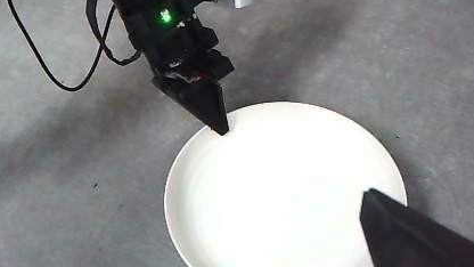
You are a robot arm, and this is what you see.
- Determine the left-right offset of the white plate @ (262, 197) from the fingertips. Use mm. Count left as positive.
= -85
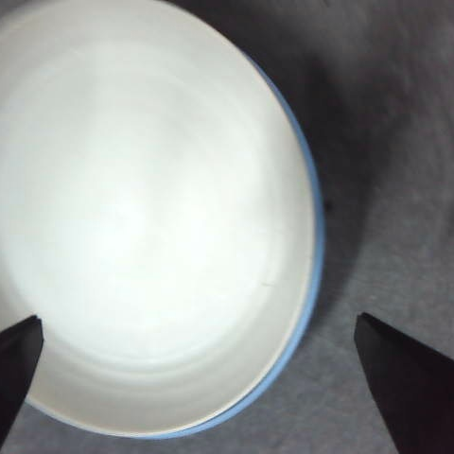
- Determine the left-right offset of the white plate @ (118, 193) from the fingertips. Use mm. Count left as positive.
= 42
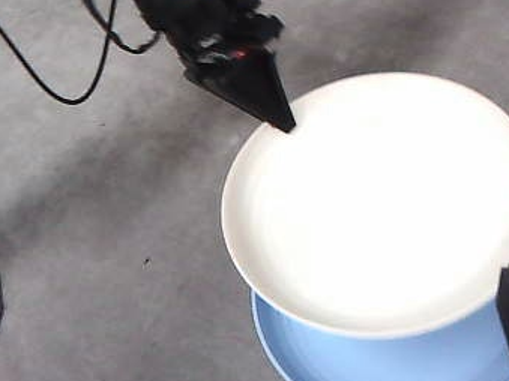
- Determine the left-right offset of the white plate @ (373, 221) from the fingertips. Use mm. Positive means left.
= -81
